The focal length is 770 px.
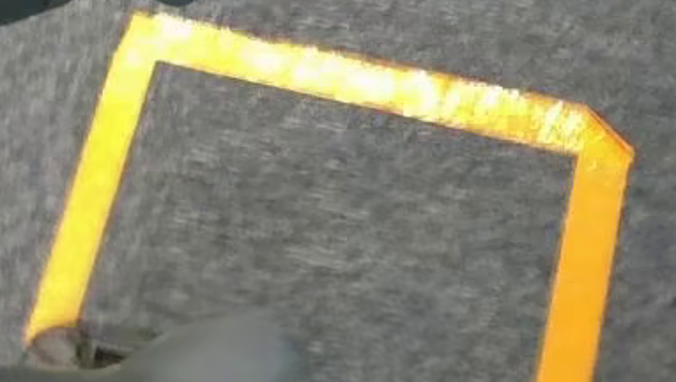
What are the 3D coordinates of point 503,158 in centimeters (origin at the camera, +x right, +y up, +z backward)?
(8.6, 1.8, -40.1)

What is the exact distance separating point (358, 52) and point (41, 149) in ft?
0.598

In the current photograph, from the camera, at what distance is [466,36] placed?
0.411 meters

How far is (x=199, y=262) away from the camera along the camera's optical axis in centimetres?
40.2

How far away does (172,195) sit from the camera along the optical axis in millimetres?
407

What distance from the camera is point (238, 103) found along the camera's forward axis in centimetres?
41.1

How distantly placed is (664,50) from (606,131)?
0.055 m

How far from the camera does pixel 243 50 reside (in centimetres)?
41.4

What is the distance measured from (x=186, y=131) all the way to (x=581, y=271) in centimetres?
21.8

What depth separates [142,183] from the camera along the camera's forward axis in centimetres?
40.8

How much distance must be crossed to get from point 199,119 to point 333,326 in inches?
5.16

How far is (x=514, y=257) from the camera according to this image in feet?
1.294

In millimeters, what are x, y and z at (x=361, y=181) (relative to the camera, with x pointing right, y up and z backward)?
(12, 6, -402)

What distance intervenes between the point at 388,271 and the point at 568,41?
0.157m

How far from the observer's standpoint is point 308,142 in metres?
0.407

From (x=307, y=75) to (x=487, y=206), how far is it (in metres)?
0.118

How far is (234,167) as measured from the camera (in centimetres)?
40.7

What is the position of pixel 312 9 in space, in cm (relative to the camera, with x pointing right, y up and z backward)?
(-1.5, 10.0, -41.5)
